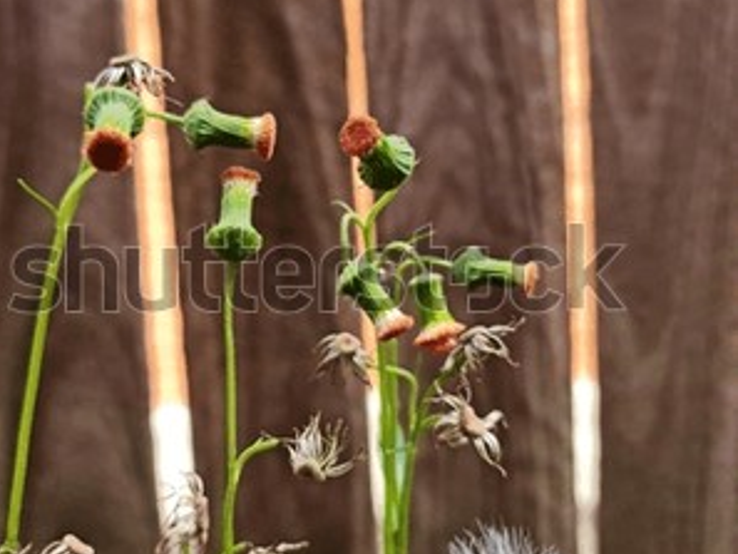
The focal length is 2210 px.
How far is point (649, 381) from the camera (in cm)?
36.8
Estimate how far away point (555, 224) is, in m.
0.363
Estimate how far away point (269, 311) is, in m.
0.363
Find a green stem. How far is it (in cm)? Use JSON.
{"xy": [232, 530], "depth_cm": 33.0}
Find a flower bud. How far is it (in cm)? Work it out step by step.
Pixel: (237, 217)
Endpoints: (232, 259), (239, 167)
Size in pixels = sqrt((239 - 232)**2 + (259 - 167)**2) = 92 px
Real size ~ 1.3 cm
Depth = focal length * real size / size in pixels = 2210 * 1.3 / 92 = 31.2 cm
